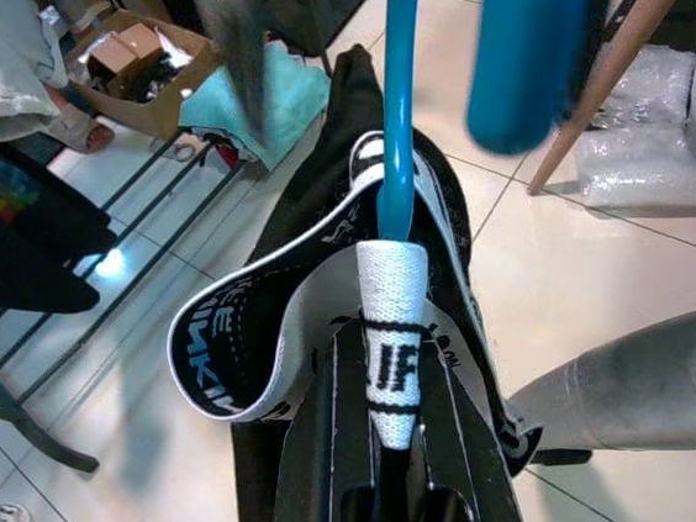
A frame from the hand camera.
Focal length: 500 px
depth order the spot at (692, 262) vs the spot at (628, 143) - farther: spot at (628, 143)
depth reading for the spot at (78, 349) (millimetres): 1079
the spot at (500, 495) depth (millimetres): 65
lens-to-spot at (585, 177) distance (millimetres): 1083
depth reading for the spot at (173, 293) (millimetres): 1126
